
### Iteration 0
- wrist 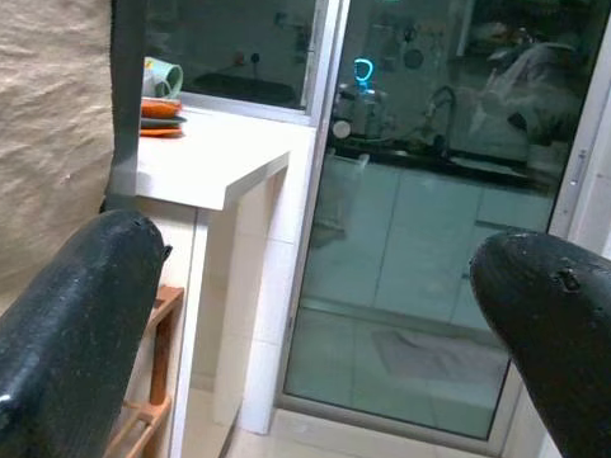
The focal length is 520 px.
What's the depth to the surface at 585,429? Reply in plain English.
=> In this image, the depth of the surface at 585,429 is roughly 76 mm.
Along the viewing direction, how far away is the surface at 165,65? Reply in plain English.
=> The surface at 165,65 appears at a camera distance of 899 mm.
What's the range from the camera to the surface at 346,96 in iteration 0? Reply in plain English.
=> The picture puts the surface at 346,96 in iteration 0 at a depth of 1137 mm.
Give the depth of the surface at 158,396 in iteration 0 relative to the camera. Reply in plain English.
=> The distance from the camera to the surface at 158,396 in iteration 0 is 719 mm.

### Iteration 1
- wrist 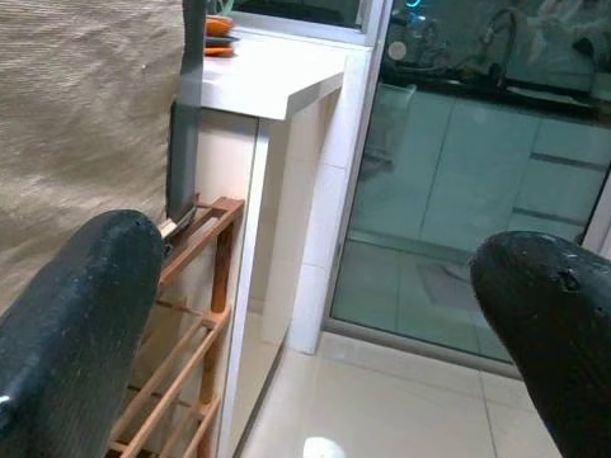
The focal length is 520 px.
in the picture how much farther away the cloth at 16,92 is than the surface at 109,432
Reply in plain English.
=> Relative to the camera, the cloth at 16,92 is deeper than the surface at 109,432 by 197 mm.
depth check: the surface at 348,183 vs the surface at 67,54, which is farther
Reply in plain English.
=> As for the surface at 348,183 and the surface at 67,54, the farther away is the surface at 348,183.
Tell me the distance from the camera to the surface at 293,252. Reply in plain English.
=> The surface at 293,252 is at a depth of 1043 mm.

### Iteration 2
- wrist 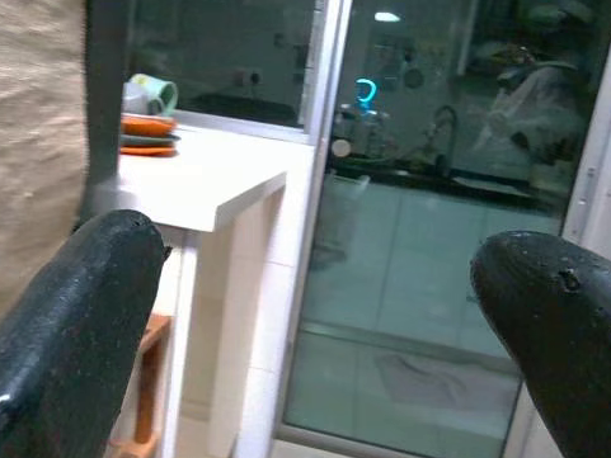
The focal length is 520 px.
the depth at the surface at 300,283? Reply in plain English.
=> From the lens, the surface at 300,283 is about 1160 mm away.
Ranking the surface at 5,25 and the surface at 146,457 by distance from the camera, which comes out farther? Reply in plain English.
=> Measured from the camera, the farther of the surface at 5,25 and the surface at 146,457 is the surface at 146,457.
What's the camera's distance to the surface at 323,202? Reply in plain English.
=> Measured from the camera, the surface at 323,202 is 1170 mm away.
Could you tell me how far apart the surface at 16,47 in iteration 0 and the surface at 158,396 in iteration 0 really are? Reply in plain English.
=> The 3D distance between the surface at 16,47 in iteration 0 and the surface at 158,396 in iteration 0 comes to 536 mm.

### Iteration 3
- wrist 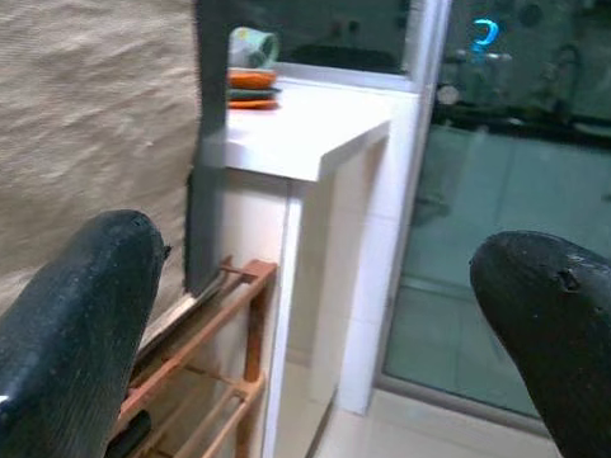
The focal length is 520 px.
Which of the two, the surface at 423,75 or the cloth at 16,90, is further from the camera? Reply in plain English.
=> In this photo, of the surface at 423,75 and the cloth at 16,90, the more distant one is the surface at 423,75.
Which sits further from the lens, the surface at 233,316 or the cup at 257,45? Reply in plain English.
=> Between the cup at 257,45 and the surface at 233,316, the greater distance from the camera belongs to the cup at 257,45.
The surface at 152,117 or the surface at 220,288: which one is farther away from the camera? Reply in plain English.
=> Depth comparison of the surface at 152,117 and the surface at 220,288: the farther is the surface at 220,288.
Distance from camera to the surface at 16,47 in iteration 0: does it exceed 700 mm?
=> No
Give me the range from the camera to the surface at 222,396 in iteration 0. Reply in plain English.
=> Looking through the camera, the surface at 222,396 in iteration 0 is about 972 mm away.
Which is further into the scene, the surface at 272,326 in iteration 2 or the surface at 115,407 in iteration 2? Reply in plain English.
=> Of the surface at 272,326 in iteration 2 and the surface at 115,407 in iteration 2, the more distant from the viewpoint is the surface at 272,326 in iteration 2.
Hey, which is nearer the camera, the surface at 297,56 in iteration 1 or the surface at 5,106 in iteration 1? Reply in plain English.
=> Out of the surface at 297,56 in iteration 1 and the surface at 5,106 in iteration 1, closest to the camera is the surface at 5,106 in iteration 1.
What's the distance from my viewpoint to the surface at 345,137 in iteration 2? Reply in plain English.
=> In camera coordinates, the surface at 345,137 in iteration 2 has a depth of 1114 mm.
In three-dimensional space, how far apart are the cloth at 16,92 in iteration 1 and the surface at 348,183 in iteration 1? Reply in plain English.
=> The distance of the cloth at 16,92 in iteration 1 from the surface at 348,183 in iteration 1 is about 916 mm.
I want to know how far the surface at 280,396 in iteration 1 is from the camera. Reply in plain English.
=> The distance from the camera to the surface at 280,396 in iteration 1 is 1127 mm.
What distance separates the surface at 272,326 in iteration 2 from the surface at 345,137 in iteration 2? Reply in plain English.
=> A string stretched from the surface at 272,326 in iteration 2 to the surface at 345,137 in iteration 2 would measure 434 mm.
